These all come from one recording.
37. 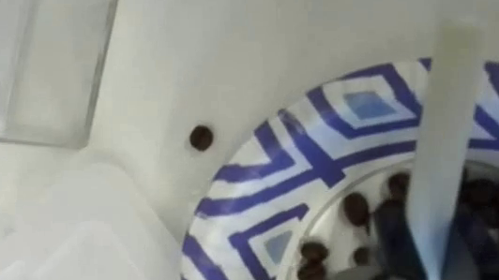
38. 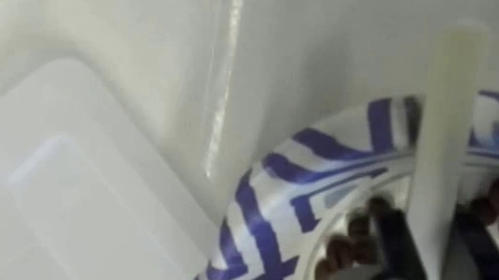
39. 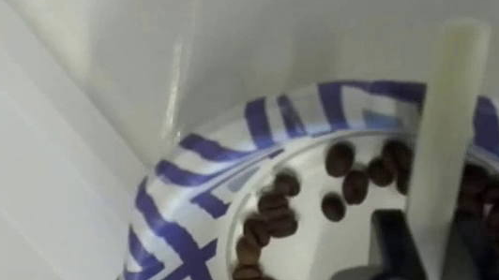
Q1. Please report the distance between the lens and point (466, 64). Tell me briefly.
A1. 0.145 m or so.

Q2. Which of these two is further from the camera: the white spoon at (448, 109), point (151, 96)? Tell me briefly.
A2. Point (151, 96) sits farther back.

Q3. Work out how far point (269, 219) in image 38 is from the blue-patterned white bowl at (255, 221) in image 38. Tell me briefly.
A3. Just about 0.004 m.

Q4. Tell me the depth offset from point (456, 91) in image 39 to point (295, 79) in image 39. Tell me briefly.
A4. Around 0.052 m, I think.

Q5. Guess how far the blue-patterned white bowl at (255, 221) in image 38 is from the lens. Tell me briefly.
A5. It's about 0.174 m away.

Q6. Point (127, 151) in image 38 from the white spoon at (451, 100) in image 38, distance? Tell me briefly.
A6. My estimate is 0.112 m.

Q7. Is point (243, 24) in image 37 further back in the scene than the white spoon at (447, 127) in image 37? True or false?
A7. True.

